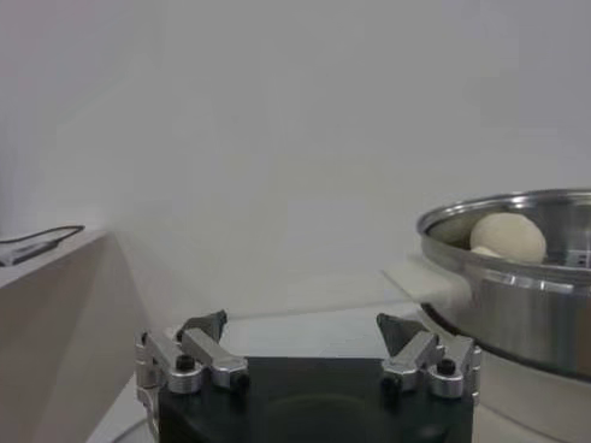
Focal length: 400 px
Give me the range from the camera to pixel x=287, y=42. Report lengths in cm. Along the camera's viewing axis, pixel x=287, y=42 is 63.9 cm out.
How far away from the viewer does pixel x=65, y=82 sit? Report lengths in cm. In camera coordinates, pixel x=65, y=82 has a depth of 65.5 cm.
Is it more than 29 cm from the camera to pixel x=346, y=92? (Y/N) Y
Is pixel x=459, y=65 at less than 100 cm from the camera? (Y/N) Y
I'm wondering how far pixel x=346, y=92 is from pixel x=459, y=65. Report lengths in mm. The segment joining pixel x=459, y=65 and pixel x=346, y=92 has a length of 186 mm.
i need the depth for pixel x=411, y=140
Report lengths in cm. The camera is separated from pixel x=411, y=140 by 66.5 cm.
